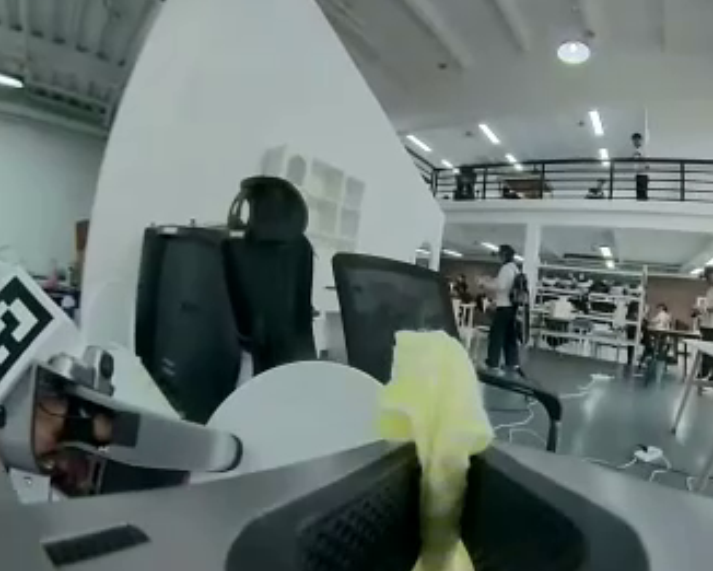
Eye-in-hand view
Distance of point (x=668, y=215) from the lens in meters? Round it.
I'd say 3.4 metres.

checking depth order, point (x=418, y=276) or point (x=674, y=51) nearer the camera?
It looks like point (x=418, y=276) is nearer.

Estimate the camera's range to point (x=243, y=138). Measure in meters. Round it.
Roughly 2.2 metres from the viewpoint.

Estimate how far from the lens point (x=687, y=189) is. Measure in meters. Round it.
Its depth is about 3.3 metres.

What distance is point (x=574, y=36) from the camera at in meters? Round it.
Looks like 3.8 metres.

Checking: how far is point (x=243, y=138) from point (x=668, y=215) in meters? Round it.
Looks like 5.5 metres.

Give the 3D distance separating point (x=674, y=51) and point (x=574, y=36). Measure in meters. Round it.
It's about 1.7 metres.

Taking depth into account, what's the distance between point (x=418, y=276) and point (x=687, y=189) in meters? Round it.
Roughly 5.5 metres.

